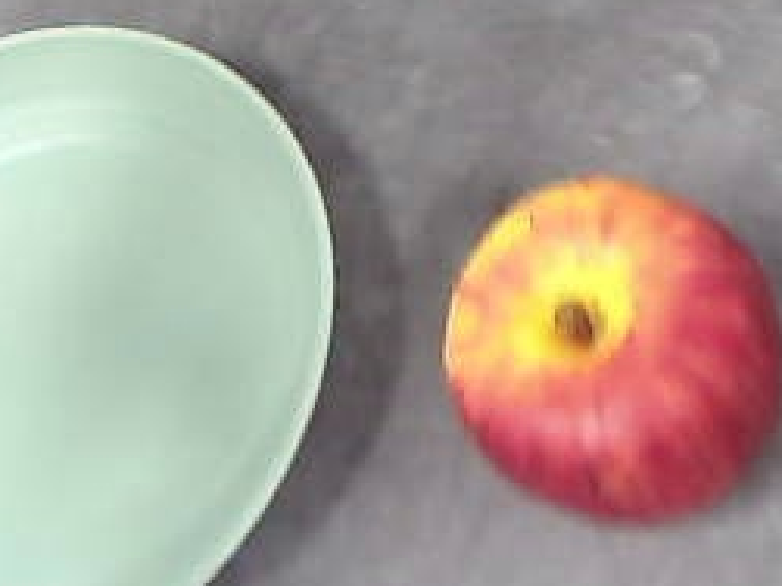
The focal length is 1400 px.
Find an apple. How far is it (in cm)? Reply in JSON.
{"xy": [612, 338], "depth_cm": 28.5}
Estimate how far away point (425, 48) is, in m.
0.399
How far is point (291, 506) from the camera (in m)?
0.364
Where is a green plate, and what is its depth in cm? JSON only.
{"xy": [10, 369], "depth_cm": 41.1}
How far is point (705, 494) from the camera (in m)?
0.293
